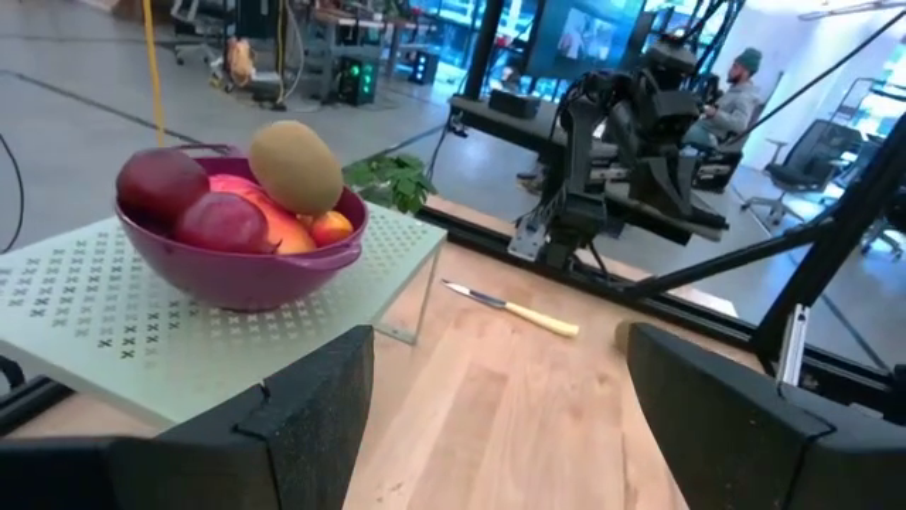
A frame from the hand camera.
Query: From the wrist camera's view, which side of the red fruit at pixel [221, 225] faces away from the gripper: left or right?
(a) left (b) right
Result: (a)
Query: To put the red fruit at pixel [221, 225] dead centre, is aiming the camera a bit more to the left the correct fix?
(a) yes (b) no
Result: (a)
